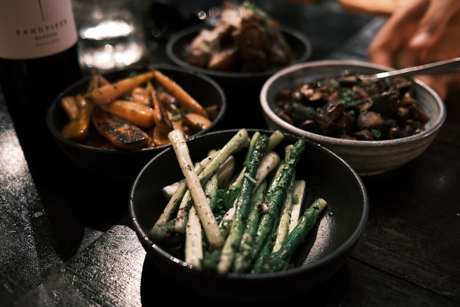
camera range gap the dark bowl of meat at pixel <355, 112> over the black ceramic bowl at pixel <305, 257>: 10 cm.
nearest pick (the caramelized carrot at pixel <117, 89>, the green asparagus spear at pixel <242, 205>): The green asparagus spear.
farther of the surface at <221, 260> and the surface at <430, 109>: The surface at <430, 109>.
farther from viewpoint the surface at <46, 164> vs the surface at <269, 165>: The surface at <46, 164>.
